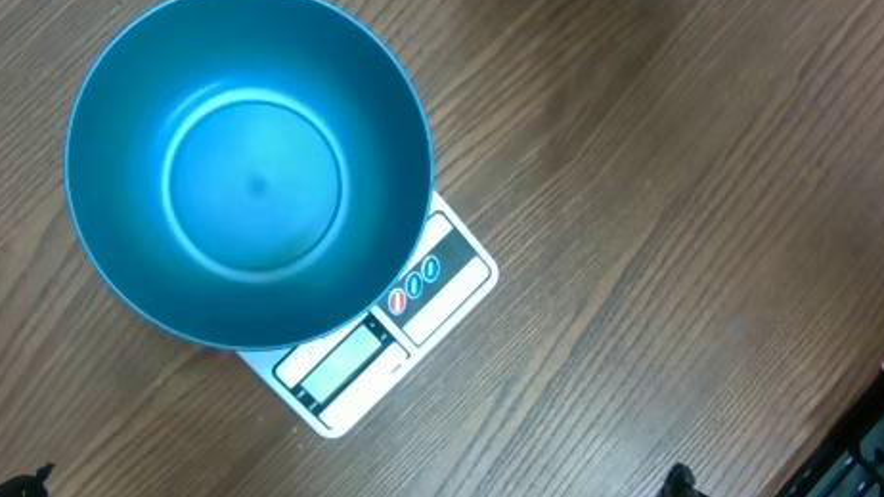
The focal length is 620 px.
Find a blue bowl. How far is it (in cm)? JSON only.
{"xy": [249, 150], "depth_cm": 34.3}
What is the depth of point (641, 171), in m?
0.42
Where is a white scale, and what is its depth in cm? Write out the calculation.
Position in the image: (330, 375)
Edges: (285, 399), (476, 240)
Size in pixels = √((476 - 285)² + (399 - 240)²) = 249 px
Physical size ≈ 15.2 cm
Depth = focal length · physical size / size in pixels = 620 · 15.2 / 249 = 37.8 cm
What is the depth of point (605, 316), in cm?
41.8
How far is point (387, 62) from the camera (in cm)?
29.1
